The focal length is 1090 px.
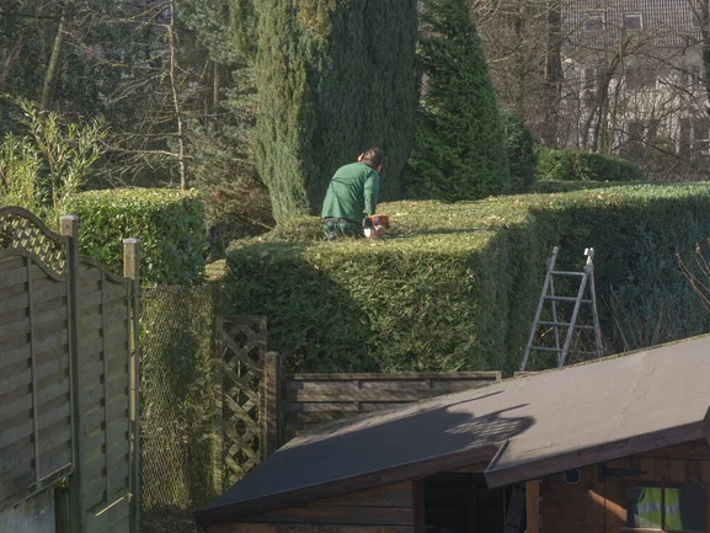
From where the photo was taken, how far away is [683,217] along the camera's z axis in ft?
63.8

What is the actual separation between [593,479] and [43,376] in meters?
3.62

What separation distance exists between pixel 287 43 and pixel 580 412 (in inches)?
513

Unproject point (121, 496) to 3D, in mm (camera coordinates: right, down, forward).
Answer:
(-1738, 1711, 8077)

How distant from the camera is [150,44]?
21263 mm

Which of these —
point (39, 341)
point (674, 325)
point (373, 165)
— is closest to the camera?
point (39, 341)

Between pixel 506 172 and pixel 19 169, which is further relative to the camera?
pixel 506 172

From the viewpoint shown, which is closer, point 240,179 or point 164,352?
point 164,352

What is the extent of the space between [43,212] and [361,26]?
29.6ft

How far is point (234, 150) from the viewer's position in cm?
2403

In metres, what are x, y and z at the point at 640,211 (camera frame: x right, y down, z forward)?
(4.76, -0.92, 18.13)

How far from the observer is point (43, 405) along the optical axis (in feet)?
22.0

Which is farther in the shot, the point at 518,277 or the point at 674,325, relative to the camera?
the point at 674,325

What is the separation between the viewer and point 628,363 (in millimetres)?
8470

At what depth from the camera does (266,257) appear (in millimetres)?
10554

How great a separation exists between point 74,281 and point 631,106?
33.9 m

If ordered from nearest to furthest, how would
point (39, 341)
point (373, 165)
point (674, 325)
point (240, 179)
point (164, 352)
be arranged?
point (39, 341) < point (164, 352) < point (373, 165) < point (674, 325) < point (240, 179)

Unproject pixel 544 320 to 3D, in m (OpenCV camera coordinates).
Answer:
(2.82, 0.81, 16.17)

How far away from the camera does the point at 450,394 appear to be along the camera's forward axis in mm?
9282

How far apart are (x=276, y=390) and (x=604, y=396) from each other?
3.31 metres

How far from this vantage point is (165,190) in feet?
38.2

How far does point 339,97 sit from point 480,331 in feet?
30.1

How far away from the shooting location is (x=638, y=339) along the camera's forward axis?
1789cm
